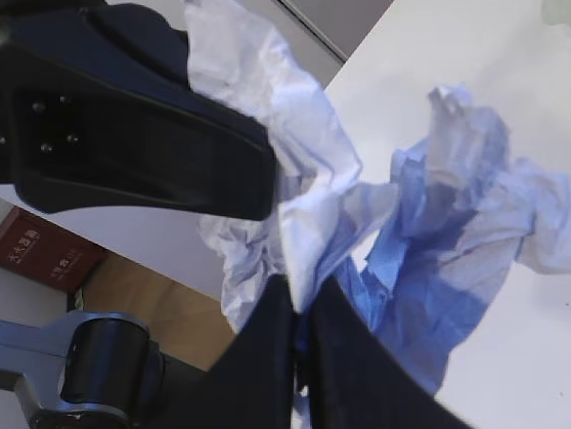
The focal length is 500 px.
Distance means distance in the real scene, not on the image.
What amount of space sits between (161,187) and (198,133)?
0.022m

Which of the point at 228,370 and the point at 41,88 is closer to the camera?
the point at 228,370

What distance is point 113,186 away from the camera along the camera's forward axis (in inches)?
5.53

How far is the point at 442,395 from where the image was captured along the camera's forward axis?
38.4 centimetres

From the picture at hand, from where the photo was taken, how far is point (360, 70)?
0.722m

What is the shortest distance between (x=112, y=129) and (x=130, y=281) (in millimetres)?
3498

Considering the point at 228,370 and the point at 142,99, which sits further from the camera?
the point at 142,99

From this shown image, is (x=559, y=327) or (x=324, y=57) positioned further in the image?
(x=324, y=57)

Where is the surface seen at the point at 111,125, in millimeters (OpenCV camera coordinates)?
(-46, -24, 135)

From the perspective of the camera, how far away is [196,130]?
12.4 cm

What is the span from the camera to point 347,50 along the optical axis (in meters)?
1.433

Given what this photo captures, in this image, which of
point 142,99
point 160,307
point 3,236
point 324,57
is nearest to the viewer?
point 142,99

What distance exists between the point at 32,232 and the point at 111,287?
0.640 m

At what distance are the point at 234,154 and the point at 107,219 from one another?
1.306 metres

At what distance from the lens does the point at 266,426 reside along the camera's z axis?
6.5 cm

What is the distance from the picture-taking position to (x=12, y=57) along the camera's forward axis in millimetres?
123

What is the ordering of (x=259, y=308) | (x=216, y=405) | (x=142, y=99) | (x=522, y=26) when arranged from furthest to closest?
(x=522, y=26), (x=142, y=99), (x=259, y=308), (x=216, y=405)

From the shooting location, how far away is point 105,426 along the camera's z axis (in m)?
0.413

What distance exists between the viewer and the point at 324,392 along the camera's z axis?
0.074 m

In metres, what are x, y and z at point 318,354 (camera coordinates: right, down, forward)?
(0.006, 0.023, 0.086)

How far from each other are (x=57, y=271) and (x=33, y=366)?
11.753ft

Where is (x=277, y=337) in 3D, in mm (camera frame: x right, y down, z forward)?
(-1, 21, 89)

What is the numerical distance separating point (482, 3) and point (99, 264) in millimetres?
3921
